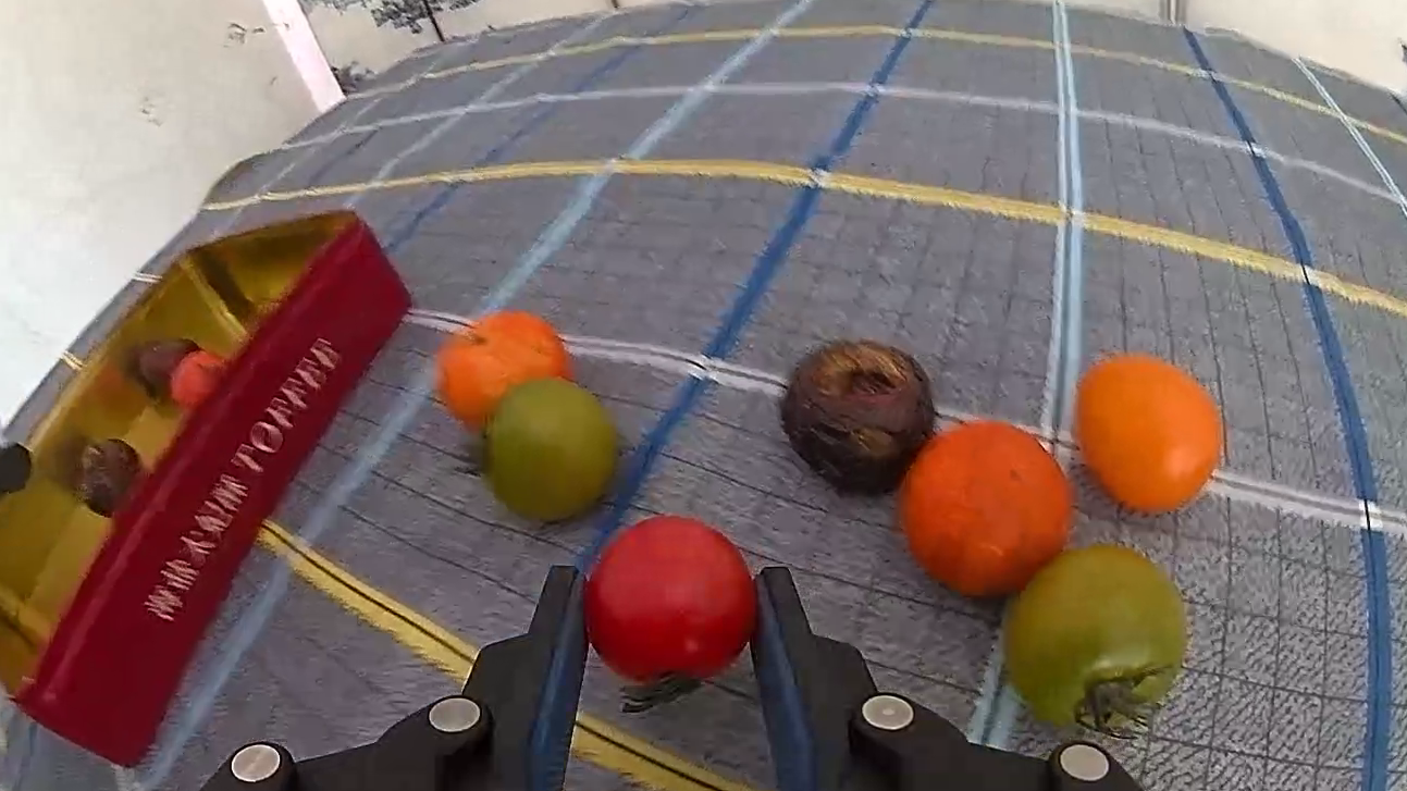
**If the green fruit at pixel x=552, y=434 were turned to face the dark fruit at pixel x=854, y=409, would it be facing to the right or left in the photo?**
Right

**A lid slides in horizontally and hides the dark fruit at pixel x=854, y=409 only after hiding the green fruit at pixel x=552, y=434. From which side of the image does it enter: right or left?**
Left

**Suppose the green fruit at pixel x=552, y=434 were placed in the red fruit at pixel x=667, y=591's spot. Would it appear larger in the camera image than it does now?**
Yes

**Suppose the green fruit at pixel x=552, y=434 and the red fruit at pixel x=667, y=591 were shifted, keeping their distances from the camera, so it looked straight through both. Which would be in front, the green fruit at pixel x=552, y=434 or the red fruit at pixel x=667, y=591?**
The red fruit

